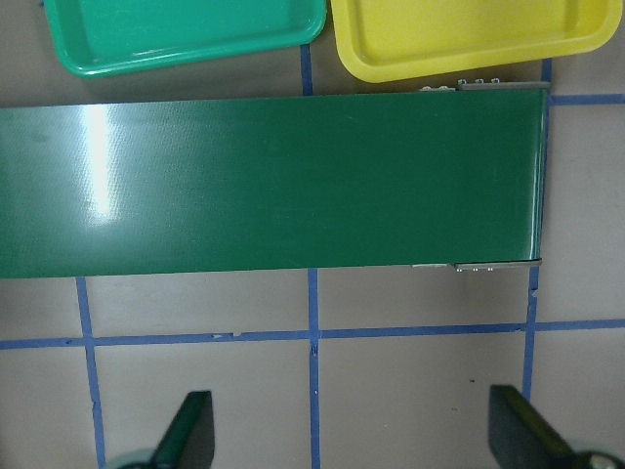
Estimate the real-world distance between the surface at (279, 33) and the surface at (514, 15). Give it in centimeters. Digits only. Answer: 22.6
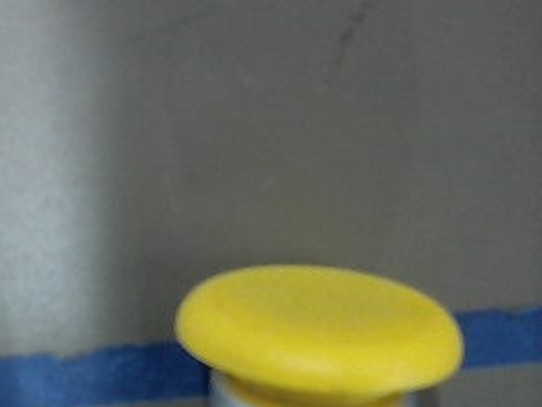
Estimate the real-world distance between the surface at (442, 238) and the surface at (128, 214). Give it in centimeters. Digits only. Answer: 5.0
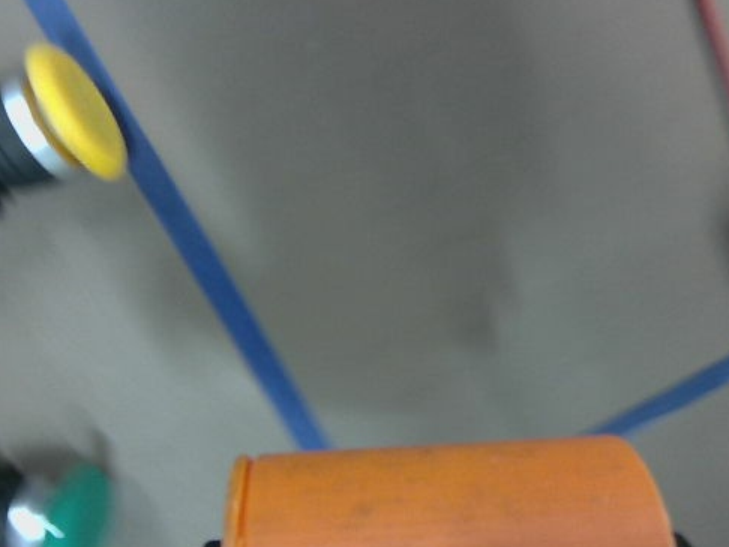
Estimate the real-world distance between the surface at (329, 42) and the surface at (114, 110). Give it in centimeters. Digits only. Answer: 7.7
